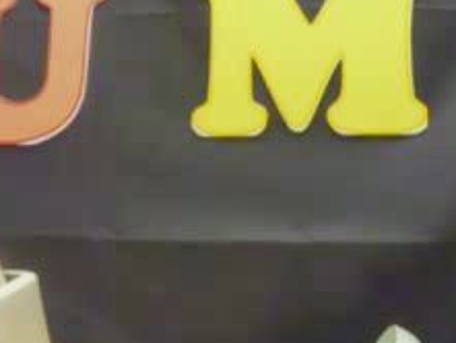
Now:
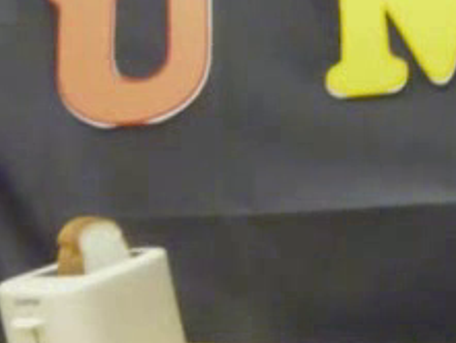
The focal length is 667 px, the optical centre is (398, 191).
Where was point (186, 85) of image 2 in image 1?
[61, 112]
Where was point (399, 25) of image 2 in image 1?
[263, 73]
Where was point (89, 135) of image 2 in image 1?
out of view
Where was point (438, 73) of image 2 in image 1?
[295, 121]
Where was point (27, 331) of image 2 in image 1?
out of view
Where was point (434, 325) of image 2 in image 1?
out of view
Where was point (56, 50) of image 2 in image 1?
out of view
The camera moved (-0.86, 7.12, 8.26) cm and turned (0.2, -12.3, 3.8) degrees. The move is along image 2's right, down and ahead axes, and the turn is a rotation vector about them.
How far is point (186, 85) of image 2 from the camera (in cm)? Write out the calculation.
Match in image 1: (61, 112)
Lens distortion: too large to triangulate
Depth ≈ 90.4 cm
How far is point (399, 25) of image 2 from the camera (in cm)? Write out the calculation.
Match in image 1: (263, 73)
Lens distortion: too large to triangulate
Depth ≈ 87.5 cm
